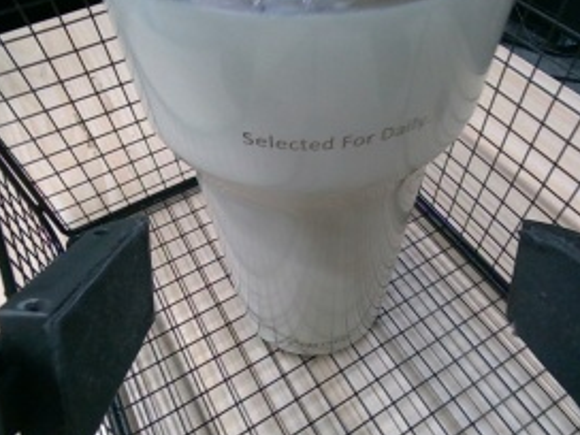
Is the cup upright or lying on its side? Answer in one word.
Upright
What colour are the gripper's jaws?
The gripper's jaws are black.
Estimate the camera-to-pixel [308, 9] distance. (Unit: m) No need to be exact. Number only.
0.08
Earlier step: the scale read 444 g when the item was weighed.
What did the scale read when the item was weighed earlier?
444 g
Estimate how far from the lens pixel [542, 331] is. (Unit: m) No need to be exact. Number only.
0.09
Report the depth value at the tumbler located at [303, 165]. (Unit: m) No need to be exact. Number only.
0.10
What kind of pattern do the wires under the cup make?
The wires make a grid of small squares.
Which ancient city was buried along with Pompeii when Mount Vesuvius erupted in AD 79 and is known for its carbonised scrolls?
Herculaneum
